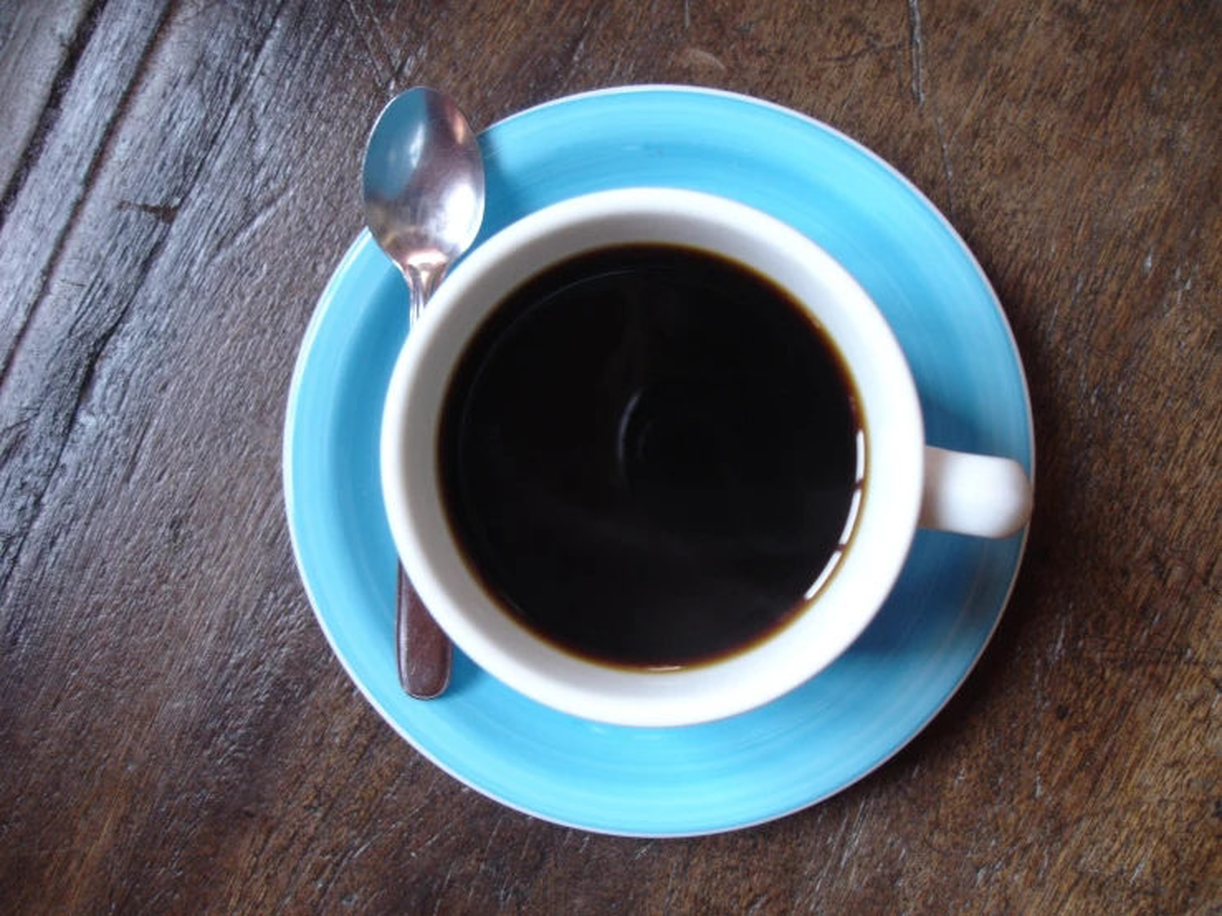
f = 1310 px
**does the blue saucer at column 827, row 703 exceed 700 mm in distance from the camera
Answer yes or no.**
no

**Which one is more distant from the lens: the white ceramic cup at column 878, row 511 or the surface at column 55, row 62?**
surface at column 55, row 62

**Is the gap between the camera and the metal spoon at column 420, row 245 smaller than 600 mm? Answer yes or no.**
yes

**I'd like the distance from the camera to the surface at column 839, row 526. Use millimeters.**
263

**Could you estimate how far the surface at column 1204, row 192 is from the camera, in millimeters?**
288

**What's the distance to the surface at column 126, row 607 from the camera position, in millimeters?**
300

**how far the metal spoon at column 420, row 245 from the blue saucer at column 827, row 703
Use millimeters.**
125

